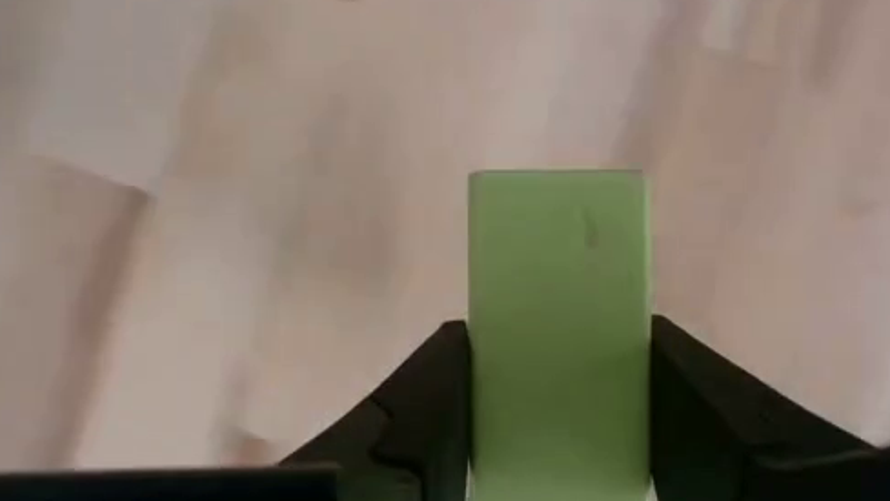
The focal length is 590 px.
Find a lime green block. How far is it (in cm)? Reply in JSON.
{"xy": [561, 296], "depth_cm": 9.5}
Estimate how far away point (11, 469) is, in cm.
16.9
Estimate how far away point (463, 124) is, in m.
0.165
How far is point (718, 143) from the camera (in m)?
0.163
